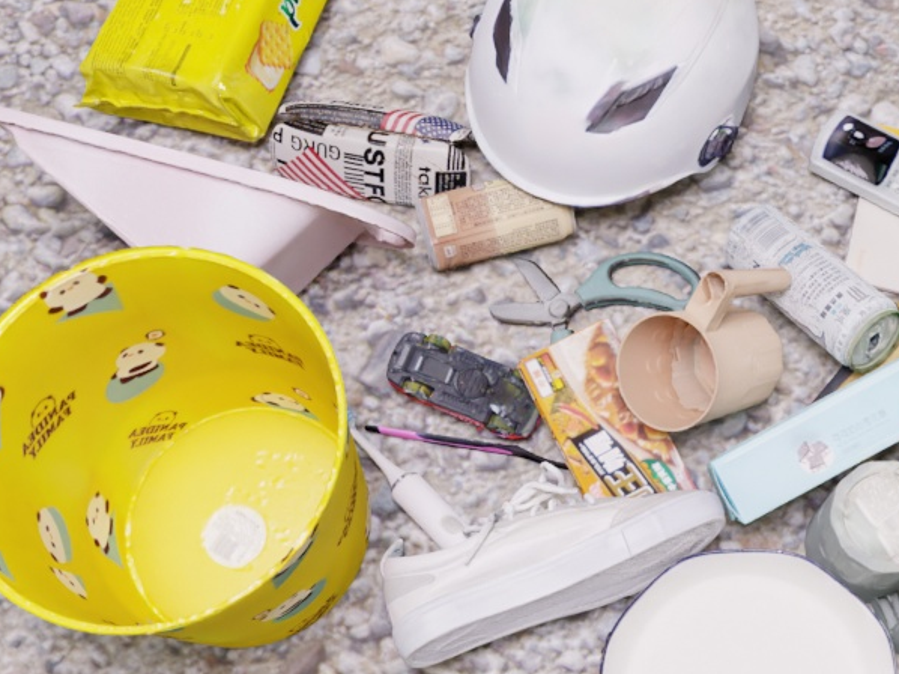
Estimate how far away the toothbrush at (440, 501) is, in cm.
101.1
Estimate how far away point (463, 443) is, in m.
1.03
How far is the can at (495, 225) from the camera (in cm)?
107.2
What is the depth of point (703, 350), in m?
0.95
